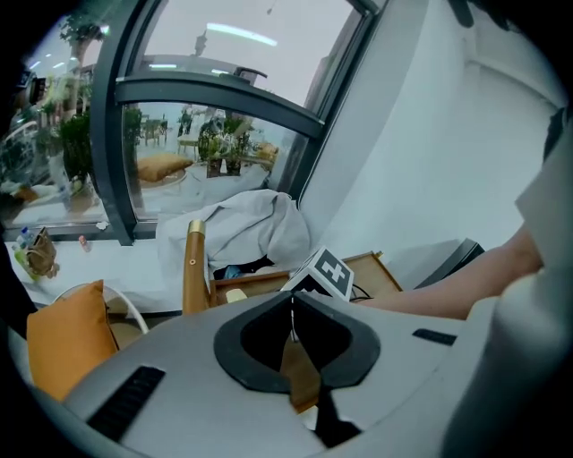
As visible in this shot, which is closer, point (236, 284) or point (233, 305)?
point (233, 305)

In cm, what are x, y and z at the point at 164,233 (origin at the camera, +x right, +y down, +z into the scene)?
(-56.5, 2.8, 48.3)

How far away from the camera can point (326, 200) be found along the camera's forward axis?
61.4cm

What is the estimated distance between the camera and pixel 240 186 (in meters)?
0.746

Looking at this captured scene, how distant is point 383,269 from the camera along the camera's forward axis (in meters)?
0.515

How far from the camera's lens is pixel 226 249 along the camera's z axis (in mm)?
517

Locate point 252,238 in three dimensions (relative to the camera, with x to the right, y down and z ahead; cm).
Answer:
(-14.7, 4.2, 52.0)

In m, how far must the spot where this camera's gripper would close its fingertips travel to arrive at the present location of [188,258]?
0.148

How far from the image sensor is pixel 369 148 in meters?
0.418

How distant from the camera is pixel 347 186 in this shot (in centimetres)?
51.5

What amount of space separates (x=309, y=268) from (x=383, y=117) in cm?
58.2

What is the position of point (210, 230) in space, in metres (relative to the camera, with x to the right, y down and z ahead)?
(-0.318, 0.010, 0.504)

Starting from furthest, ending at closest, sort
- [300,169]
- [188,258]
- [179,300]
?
[300,169], [179,300], [188,258]

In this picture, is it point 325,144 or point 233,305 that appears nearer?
point 233,305

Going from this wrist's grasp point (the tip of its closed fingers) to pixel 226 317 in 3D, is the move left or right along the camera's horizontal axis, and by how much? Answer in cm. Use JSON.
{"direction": "left", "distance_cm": 4.4}

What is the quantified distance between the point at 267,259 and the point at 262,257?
0.037 metres

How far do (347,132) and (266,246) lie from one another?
0.589 metres

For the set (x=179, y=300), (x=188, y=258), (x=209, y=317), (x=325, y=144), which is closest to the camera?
(x=209, y=317)

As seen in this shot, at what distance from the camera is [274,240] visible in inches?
20.84

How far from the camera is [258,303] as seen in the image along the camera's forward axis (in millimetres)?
82

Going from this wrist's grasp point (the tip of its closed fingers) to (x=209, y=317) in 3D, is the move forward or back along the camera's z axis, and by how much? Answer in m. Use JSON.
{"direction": "back", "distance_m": 0.048}

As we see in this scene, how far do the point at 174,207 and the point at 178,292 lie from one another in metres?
0.450

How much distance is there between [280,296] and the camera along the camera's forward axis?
0.094m

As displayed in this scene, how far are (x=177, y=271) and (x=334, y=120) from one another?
3.094 ft

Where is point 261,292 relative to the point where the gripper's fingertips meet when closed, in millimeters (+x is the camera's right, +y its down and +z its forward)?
(-71, 96, 178)

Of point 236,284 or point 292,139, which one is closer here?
point 236,284

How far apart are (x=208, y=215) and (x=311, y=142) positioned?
0.616 m
